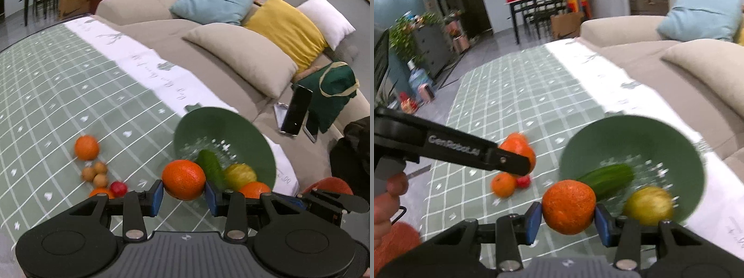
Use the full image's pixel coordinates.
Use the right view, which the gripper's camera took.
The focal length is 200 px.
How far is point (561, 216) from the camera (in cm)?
12.3
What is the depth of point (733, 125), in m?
0.37
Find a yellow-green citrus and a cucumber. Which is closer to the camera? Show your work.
Yellow-green citrus: pixel (649, 206), depth ≈ 22.0 cm
Cucumber: pixel (609, 177), depth ≈ 25.6 cm
Compare the depths: 22.0 < 25.6
Closer: yellow-green citrus
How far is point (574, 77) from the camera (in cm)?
59.2
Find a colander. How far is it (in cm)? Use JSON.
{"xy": [638, 141], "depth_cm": 32.0}
